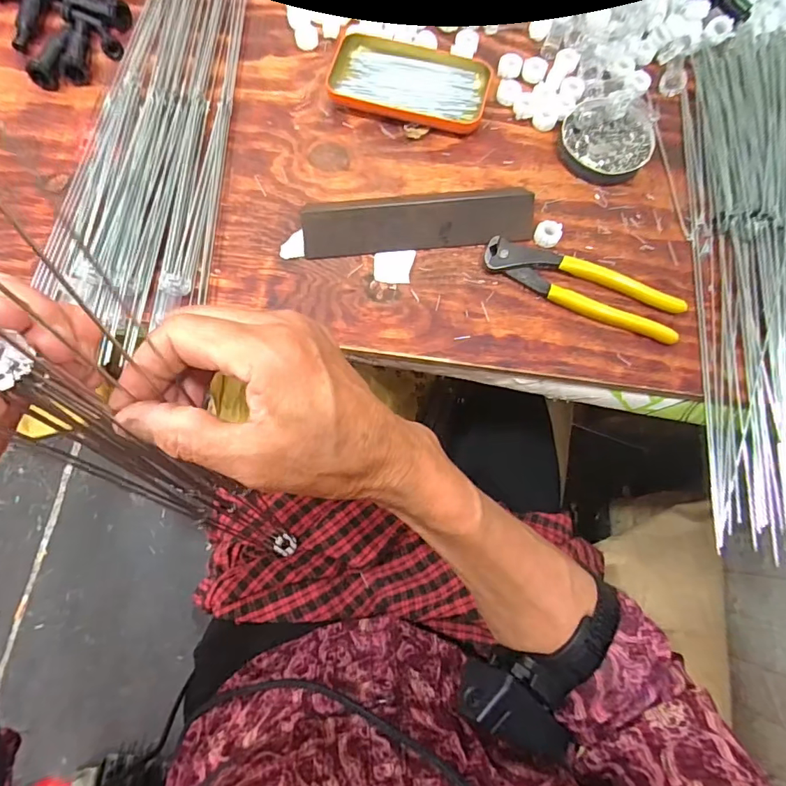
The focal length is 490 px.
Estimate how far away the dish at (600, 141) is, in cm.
44.2
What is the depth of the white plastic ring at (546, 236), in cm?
41.8
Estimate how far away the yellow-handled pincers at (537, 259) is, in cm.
40.1
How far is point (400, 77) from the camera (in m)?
0.444
